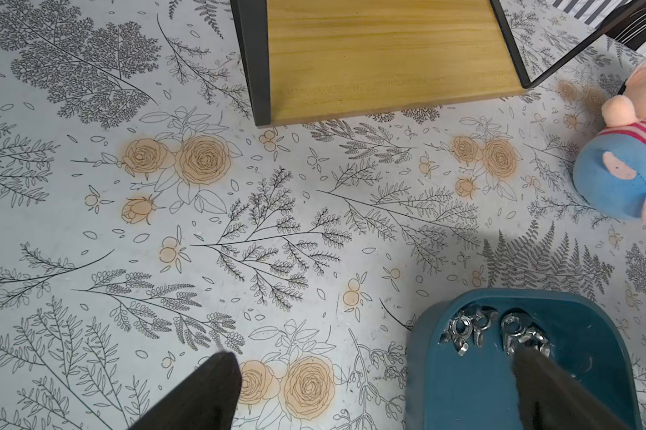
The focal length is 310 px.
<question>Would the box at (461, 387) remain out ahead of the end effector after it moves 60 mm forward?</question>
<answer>yes</answer>
